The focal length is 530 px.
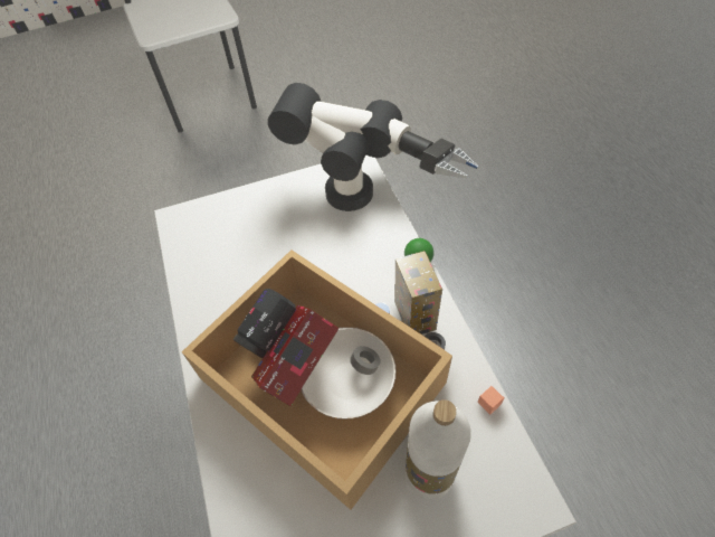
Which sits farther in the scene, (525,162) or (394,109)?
(525,162)

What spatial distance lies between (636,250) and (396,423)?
62.03 inches

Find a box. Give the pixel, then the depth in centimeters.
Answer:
[294,355], 92.6 centimeters

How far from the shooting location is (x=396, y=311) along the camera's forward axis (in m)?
1.15

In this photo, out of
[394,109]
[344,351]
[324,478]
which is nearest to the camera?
[324,478]

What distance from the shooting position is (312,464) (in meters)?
0.85

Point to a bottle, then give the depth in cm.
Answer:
(436, 448), 72.7 cm

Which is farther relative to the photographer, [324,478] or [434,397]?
[434,397]

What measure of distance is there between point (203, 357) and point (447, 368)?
46.7 centimetres

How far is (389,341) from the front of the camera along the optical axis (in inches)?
41.86

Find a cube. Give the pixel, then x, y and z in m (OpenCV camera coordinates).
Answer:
[491, 399], at (0.250, 0.246, 0.990)

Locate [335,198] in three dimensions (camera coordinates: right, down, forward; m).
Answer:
(-0.054, -0.172, 1.303)

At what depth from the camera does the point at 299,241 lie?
127.5 centimetres

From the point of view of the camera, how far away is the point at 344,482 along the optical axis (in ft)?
2.73

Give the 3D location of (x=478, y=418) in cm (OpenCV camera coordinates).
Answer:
(23.0, 28.6, 100.4)

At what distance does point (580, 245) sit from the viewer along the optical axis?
2068 mm

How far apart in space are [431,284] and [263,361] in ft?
1.14

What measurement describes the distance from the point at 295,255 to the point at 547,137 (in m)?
1.77

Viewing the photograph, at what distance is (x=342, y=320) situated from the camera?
113.8 centimetres

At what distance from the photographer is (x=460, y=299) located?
1.95 meters
